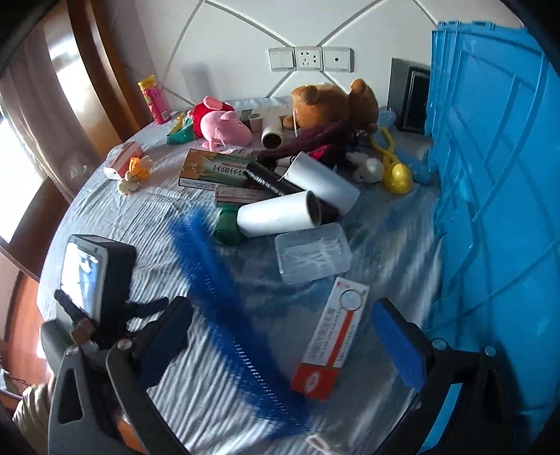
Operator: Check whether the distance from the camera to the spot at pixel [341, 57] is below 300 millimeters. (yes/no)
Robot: no
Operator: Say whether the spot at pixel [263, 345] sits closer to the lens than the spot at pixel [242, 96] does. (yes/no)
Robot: yes
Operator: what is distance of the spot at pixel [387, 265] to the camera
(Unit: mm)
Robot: 251 millimeters
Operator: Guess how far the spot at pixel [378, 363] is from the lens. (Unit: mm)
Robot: 189 millimeters
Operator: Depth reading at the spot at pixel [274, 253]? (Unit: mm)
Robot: 286 millimeters
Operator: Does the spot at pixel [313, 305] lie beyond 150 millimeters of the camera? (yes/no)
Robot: yes
